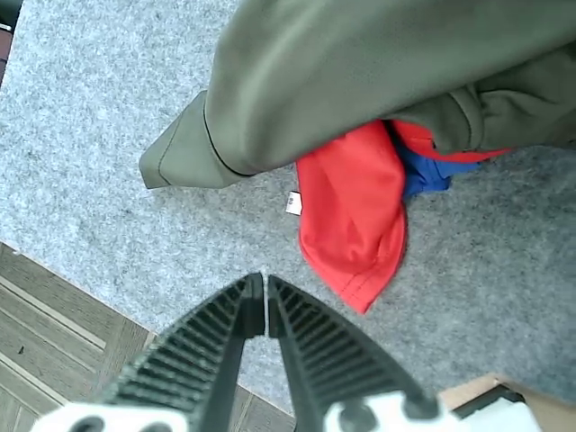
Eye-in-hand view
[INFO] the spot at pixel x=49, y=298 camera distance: 1.139 m
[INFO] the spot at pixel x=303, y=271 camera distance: 0.267 m
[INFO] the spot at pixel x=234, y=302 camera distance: 0.118 m
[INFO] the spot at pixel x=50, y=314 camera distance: 1.140 m
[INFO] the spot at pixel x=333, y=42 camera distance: 0.154 m
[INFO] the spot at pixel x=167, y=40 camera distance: 0.293 m
